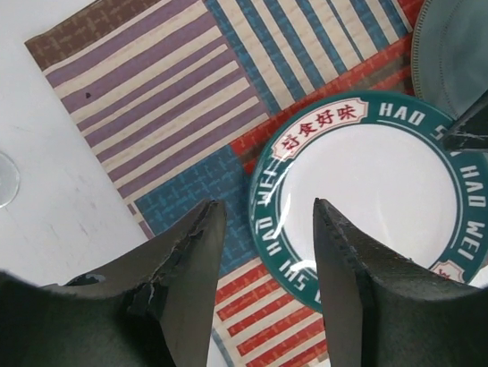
Query: Can you tell me whether the lettered plate @ (356, 154) is within 50 cm of the gripper's fingertips in a straight line?
Result: yes
Query: hey, is the placemat @ (258, 26) to the right of the gripper right now?
Result: no
Query: Moving the lettered plate @ (356, 154) toward the placemat @ (258, 26): up or down, as seen in the picture?
Result: up
